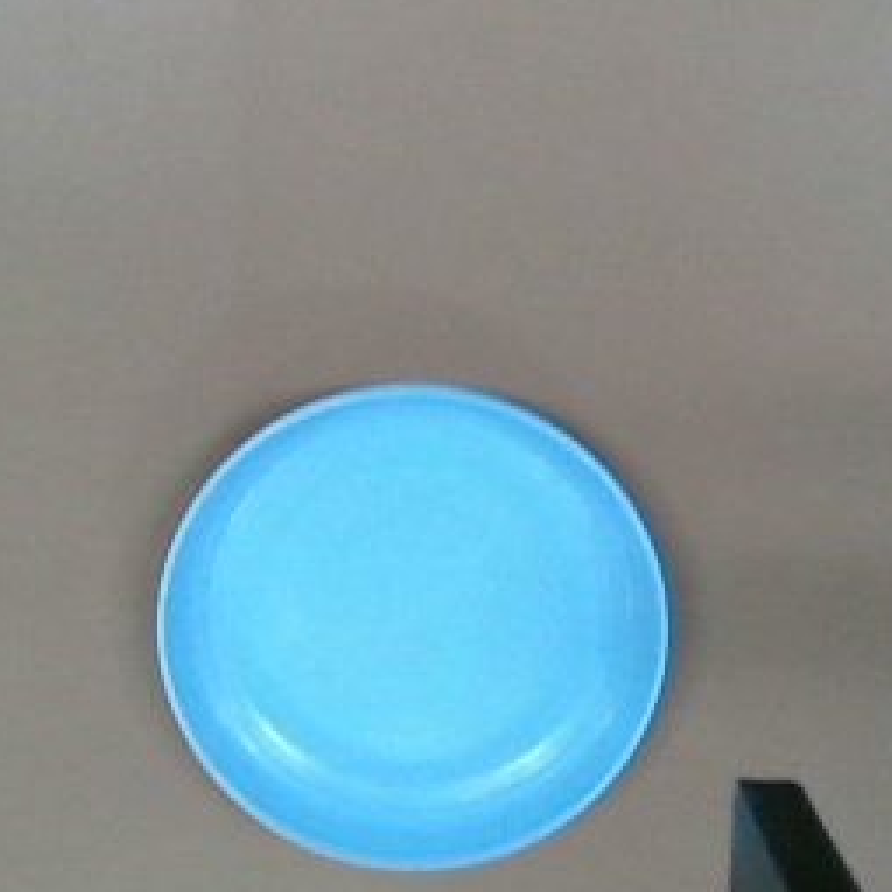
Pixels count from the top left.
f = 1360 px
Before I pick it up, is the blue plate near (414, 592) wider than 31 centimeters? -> No
